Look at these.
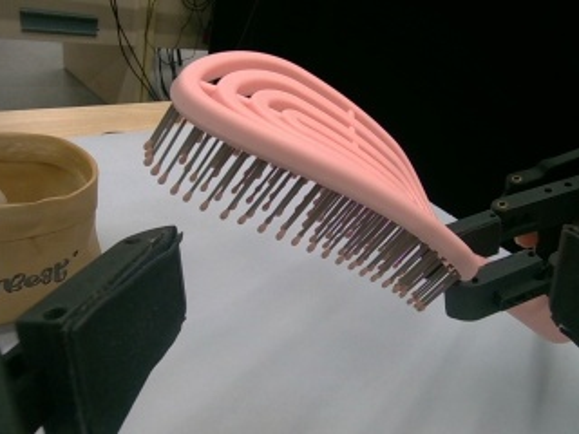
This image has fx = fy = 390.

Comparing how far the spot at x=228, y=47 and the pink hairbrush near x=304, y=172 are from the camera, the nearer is the pink hairbrush near x=304, y=172.
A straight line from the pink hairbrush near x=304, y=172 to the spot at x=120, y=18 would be 154 cm long.
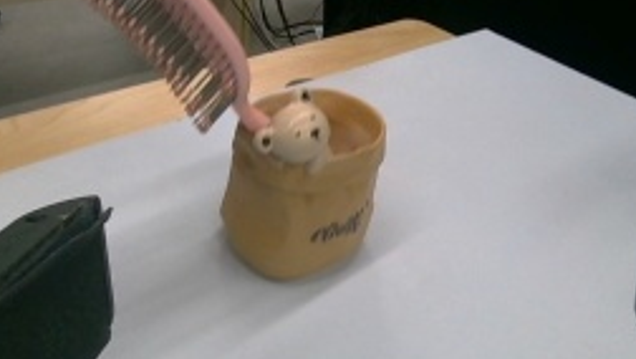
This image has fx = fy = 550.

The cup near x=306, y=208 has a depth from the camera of 26 cm.
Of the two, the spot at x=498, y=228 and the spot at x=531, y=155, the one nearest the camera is the spot at x=498, y=228.
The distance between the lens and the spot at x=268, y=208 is 27 cm.
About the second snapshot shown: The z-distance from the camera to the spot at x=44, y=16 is 195 cm.
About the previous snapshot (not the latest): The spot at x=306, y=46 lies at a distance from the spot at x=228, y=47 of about 27 cm.
